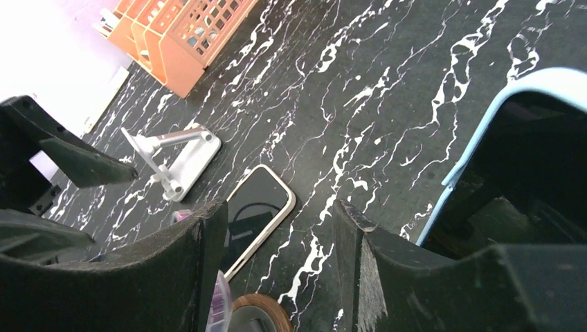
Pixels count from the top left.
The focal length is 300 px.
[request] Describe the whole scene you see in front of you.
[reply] My dark gripper jaws reach over a black surface with white marble-like veins. A phone lies flat near a small white stand, with an orange basket further back and a round brown item close to my fingers. On the right is a large dark object with a pale blue rim, and other dark jaw-like parts reach in from the left.
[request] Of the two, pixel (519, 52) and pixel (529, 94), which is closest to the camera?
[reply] Pixel (529, 94).
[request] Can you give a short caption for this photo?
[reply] Gripper over a marbled tabletop
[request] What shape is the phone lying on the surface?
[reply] It is a flat rectangle with rounded corners.
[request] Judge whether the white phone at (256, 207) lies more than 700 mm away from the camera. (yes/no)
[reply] No.
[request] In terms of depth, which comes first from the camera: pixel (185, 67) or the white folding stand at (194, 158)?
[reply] The white folding stand at (194, 158).
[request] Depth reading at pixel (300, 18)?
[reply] 453 mm.
